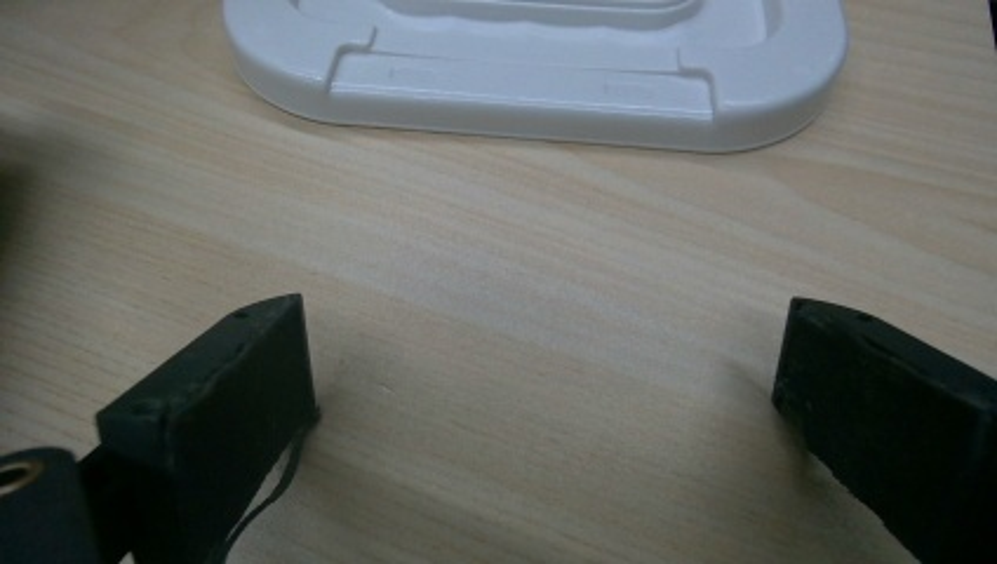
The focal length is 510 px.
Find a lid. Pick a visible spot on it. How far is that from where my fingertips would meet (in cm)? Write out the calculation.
Where the fingertips would meet: pixel (538, 311), depth ~ 11.2 cm
Lid: pixel (542, 64), depth ~ 13.1 cm
Forward = object depth - fingertip depth = 13.1 - 11.2 = 1.9 cm
Right of the fingertips ~ 0.3 cm
Down from the fingertips ~ -6.2 cm
Distance = sqrt(forward**2 + right**2 + down**2) = sqrt(1.9**2 + 0.3**2 + (-6.2)**2) = 6.5 cm
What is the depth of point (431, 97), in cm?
12.6
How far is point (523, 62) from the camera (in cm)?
13.7
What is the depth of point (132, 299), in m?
0.108
